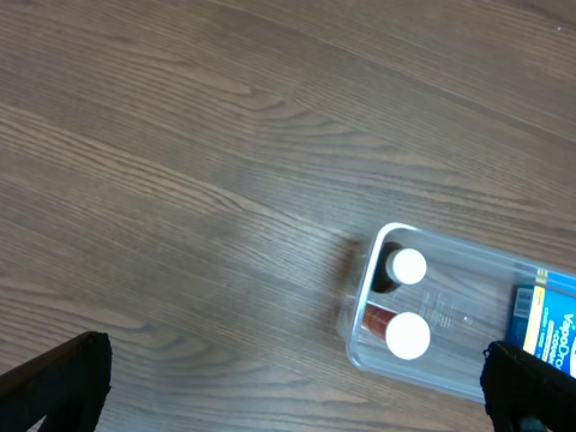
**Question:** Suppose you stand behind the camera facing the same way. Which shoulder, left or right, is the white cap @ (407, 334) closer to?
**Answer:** right

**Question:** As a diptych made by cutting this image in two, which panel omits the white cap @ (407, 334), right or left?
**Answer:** left

